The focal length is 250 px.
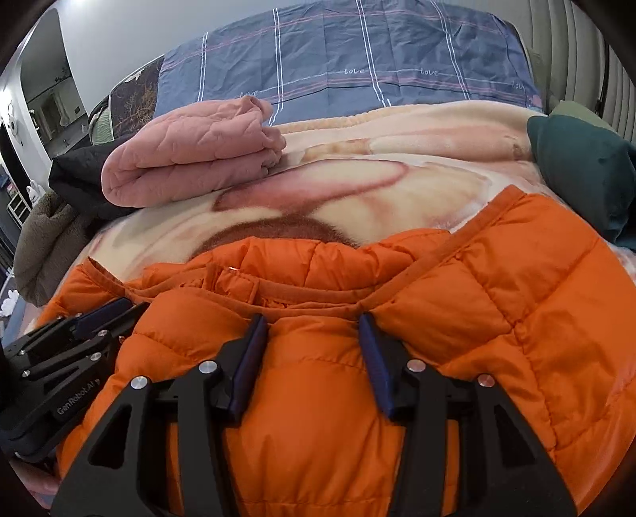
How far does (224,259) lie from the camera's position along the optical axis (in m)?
0.137

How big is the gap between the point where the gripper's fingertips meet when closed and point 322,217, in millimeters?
83

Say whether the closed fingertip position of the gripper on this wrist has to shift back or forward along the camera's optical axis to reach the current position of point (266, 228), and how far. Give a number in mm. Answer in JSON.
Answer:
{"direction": "forward", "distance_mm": 52}

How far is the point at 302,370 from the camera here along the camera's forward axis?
8.6cm

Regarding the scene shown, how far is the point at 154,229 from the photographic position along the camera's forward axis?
22.3 cm

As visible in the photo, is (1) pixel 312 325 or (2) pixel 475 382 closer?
(2) pixel 475 382

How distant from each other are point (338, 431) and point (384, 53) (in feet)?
3.019

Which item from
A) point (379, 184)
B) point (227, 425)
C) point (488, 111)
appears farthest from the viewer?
point (488, 111)

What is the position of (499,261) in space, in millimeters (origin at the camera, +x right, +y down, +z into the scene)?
(76, 1, 82)

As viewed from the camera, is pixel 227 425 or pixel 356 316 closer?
pixel 227 425

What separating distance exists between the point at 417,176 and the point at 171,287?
0.215 metres

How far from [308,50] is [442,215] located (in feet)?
2.718

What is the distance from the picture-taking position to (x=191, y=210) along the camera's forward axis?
8.92 inches

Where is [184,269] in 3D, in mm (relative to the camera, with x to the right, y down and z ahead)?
(-84, 7, 140)

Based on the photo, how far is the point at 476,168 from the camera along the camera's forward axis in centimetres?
23.0

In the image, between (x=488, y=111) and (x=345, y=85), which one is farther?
(x=345, y=85)

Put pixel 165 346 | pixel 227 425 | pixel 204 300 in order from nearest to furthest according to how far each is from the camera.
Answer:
pixel 227 425 → pixel 165 346 → pixel 204 300

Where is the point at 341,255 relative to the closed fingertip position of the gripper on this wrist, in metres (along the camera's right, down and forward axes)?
(0.011, -0.038, -0.009)

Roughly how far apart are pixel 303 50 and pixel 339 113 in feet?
1.133

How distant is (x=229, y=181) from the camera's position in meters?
0.244

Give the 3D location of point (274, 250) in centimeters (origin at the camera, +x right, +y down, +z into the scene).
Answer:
(-2.3, -0.5, 13.3)

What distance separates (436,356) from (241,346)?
3.01 inches

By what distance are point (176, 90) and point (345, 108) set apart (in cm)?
70.7

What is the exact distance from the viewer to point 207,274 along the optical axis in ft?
0.421

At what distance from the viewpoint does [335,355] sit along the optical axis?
93 millimetres

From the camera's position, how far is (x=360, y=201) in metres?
0.180

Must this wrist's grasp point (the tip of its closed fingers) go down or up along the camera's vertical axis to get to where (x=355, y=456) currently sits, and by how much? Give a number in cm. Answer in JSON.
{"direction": "down", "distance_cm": 2.2}
